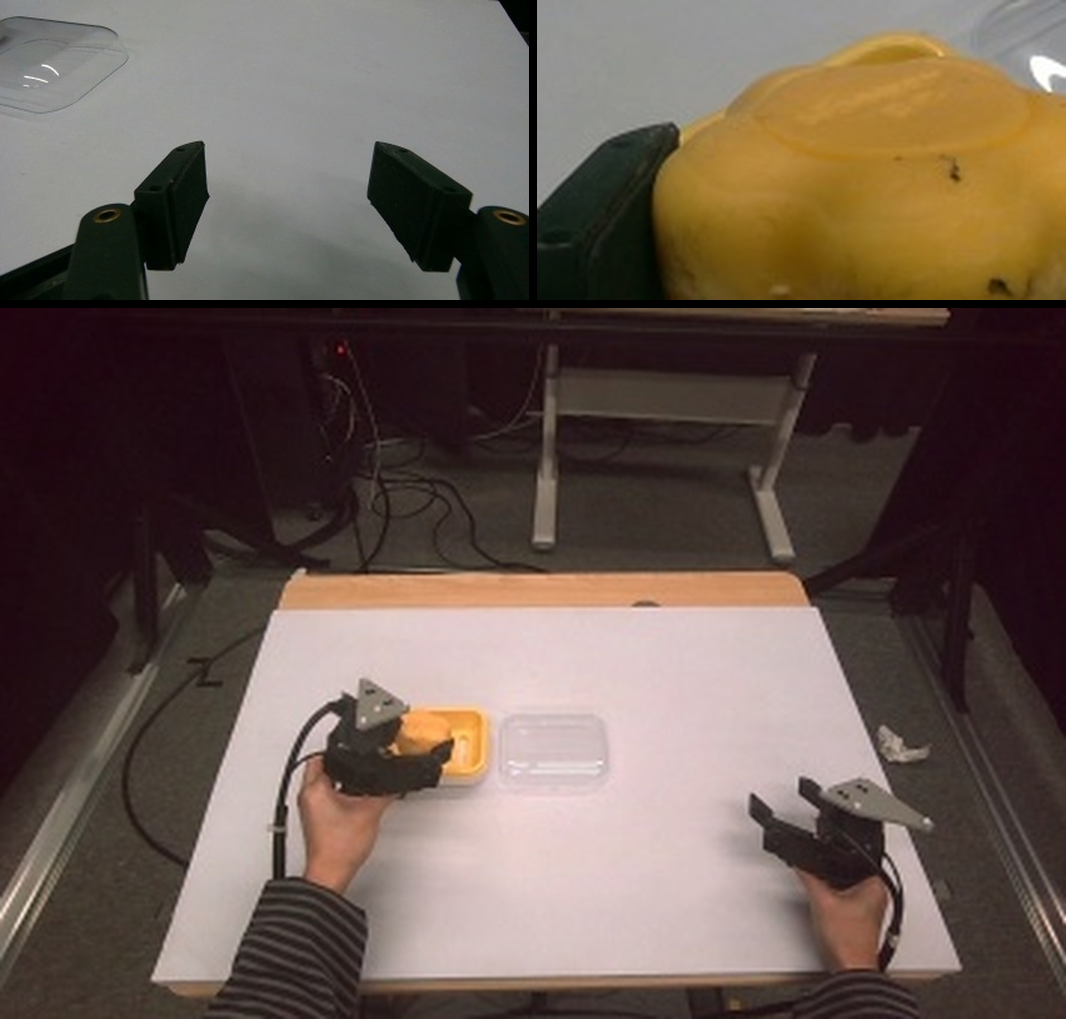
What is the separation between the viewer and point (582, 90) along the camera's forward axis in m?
0.237

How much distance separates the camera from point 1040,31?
0.239 metres

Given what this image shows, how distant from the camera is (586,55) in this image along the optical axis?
9.71 inches

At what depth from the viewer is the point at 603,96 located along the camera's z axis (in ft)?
0.771
